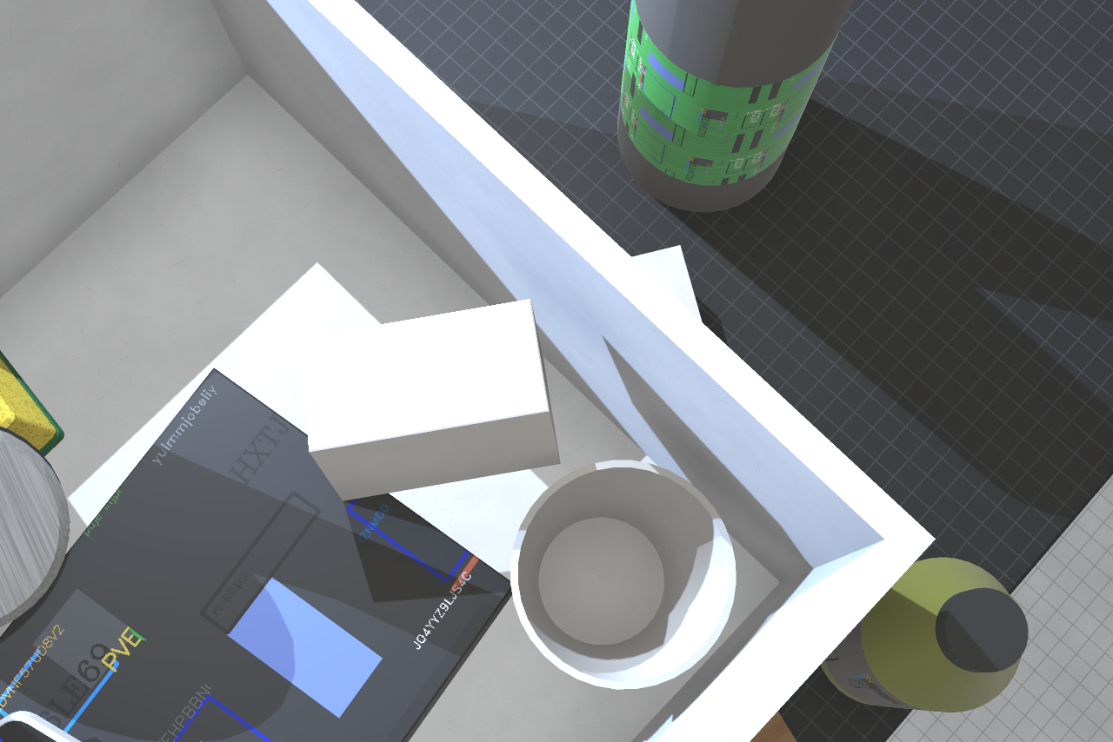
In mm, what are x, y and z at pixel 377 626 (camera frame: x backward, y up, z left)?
(-557, -103, 72)

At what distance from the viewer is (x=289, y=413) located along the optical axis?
26.96 inches

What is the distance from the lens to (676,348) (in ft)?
1.56

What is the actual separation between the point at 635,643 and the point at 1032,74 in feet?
1.21

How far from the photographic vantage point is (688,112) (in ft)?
1.95

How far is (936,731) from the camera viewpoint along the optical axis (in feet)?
4.10

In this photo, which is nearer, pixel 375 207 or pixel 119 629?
pixel 119 629

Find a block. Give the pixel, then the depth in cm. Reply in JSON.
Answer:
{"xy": [429, 400], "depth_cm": 51.8}

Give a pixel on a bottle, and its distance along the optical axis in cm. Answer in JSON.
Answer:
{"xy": [933, 641], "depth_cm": 51.7}

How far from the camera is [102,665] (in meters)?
0.55

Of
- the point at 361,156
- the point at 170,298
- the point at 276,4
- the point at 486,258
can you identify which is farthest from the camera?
the point at 170,298

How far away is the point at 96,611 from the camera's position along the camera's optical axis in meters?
0.55

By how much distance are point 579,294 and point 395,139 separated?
108 mm

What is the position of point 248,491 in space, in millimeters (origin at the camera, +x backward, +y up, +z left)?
(-567, -49, 126)

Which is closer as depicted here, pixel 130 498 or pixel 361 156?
pixel 130 498

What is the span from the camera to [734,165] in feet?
2.12

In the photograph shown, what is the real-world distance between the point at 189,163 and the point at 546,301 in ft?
0.79

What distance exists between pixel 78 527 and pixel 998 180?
0.49 metres

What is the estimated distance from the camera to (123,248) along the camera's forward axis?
0.70 metres
